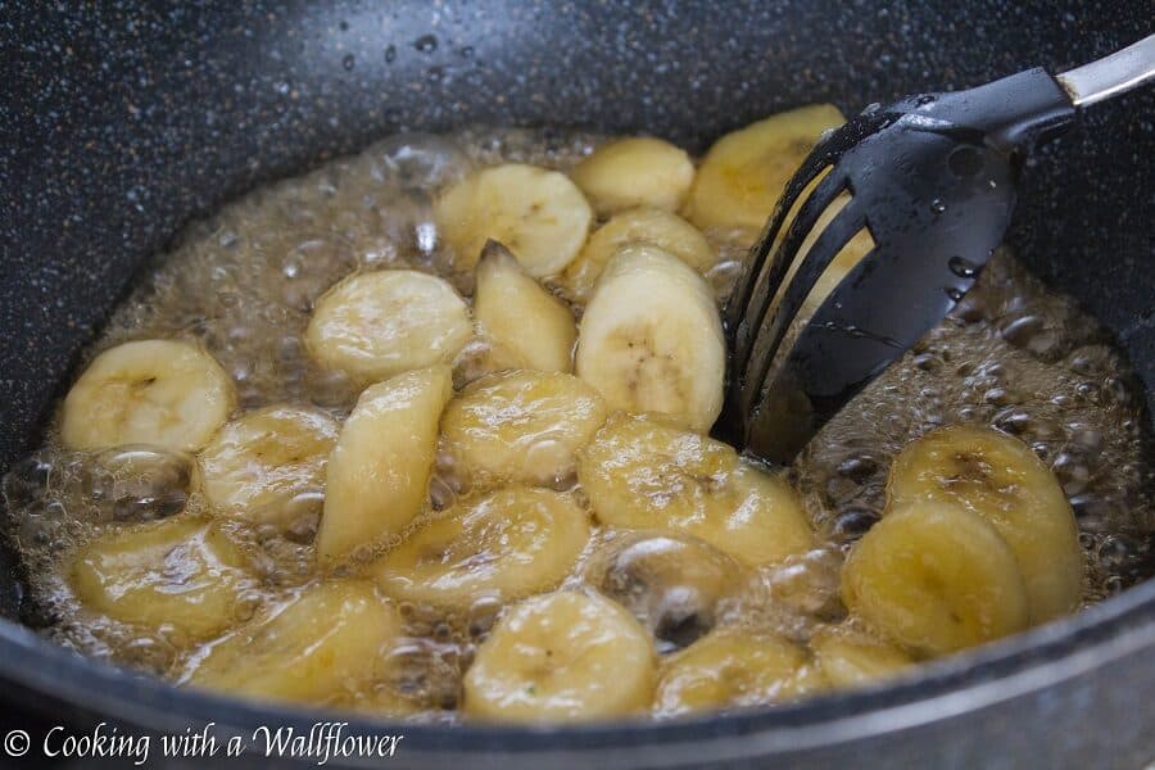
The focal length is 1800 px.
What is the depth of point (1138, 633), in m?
0.233
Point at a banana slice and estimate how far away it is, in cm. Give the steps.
Pixel: (691, 489)
Edges: (583, 451), (811, 538)
Size in the image = sqrt((811 - 583)**2 + (538 - 451)**2) = 244 px
Physical size ~ 4.4 cm
Depth = focal length * physical size / size in the image = 1800 * 4.4 / 244 = 32.5 cm
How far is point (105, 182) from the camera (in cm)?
37.5
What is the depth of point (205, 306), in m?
0.378
